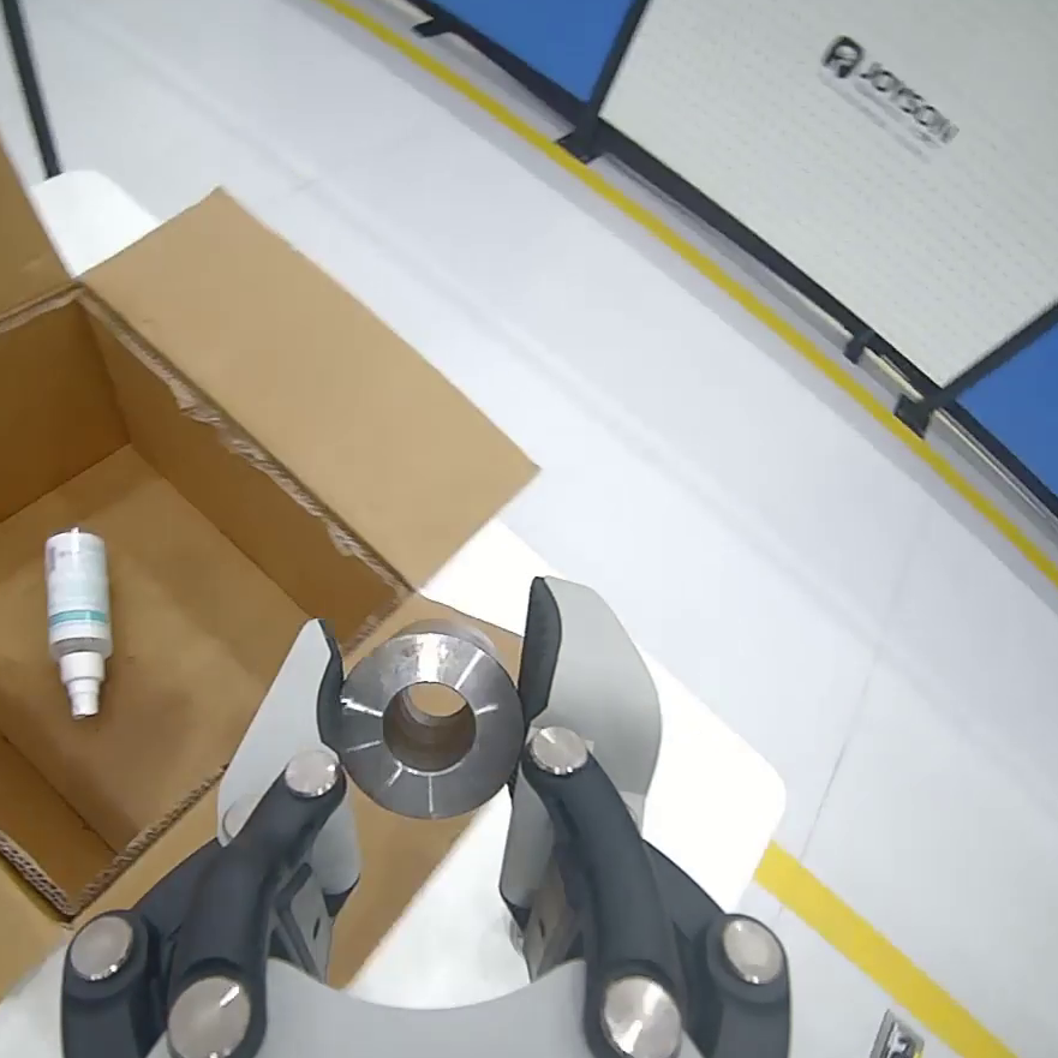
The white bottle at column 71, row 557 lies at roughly 40 centimetres from the camera.
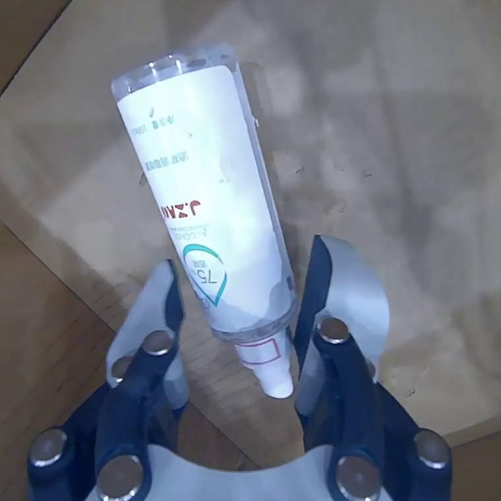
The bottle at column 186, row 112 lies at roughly 9 centimetres from the camera.
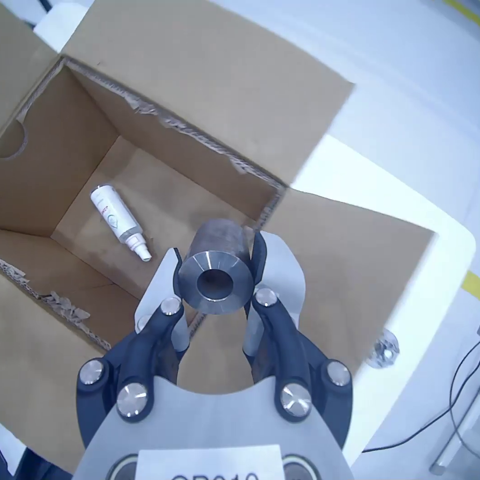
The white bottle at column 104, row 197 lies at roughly 33 centimetres from the camera.
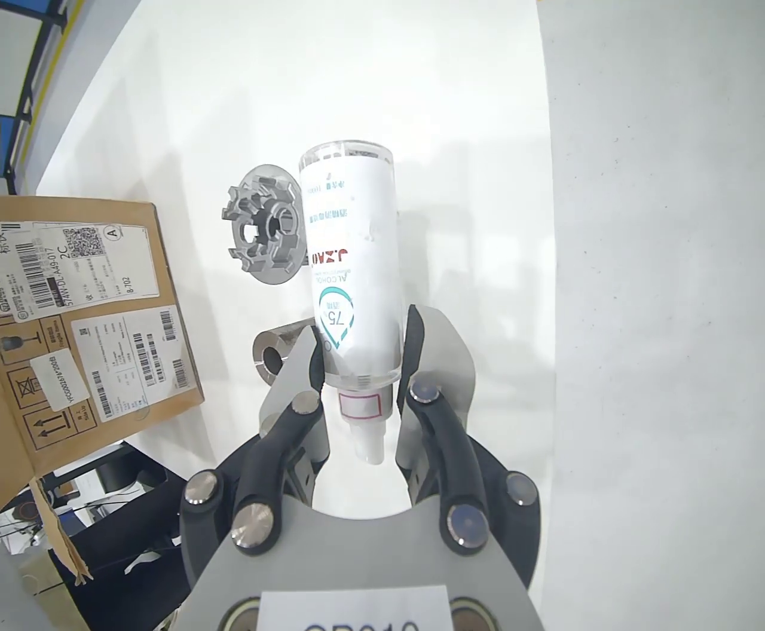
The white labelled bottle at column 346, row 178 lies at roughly 9 centimetres from the camera.
